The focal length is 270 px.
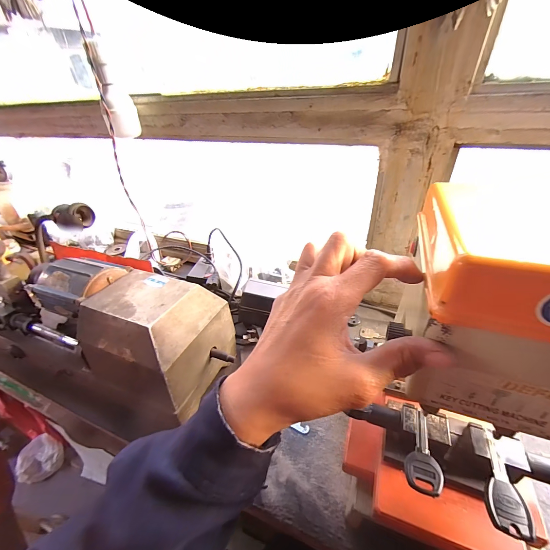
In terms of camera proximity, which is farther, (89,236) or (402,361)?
(89,236)

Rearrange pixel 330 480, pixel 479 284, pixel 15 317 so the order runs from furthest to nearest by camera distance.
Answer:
1. pixel 15 317
2. pixel 330 480
3. pixel 479 284

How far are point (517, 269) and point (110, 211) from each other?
84.3 centimetres

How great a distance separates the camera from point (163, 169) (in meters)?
0.61

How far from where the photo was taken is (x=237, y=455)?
0.17 m

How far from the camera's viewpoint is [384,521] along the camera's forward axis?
0.22 meters

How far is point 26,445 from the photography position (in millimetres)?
914

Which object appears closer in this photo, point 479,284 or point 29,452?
point 479,284

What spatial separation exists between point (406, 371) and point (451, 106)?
1.131 ft

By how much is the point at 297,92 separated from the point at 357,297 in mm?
352

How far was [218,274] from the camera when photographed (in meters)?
0.55

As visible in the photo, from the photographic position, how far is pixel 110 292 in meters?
0.36

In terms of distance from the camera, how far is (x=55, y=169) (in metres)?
0.84

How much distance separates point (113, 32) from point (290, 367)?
1.822 feet

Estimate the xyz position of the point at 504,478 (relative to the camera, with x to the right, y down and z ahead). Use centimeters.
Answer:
(17.6, 15.6, 21.1)

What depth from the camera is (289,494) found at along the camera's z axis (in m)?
0.30

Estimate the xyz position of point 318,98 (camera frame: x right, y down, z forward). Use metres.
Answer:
(0.061, -0.249, 0.387)

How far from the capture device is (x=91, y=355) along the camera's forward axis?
0.36m

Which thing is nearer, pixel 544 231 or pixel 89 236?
pixel 544 231

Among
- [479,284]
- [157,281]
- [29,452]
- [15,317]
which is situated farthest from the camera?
[29,452]

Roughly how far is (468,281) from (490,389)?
9.1 cm

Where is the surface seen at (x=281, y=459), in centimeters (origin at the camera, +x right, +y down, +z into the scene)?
(0.7, 21.7, 32.4)

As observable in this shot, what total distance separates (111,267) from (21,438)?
106.5 centimetres
